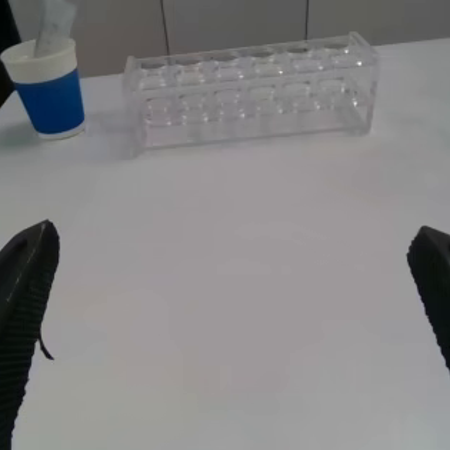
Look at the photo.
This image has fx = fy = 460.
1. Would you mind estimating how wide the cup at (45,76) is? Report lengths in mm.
About 62 mm
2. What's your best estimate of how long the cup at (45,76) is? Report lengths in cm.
About 8.7 cm
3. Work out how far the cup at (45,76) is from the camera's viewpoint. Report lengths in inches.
About 18.4 in
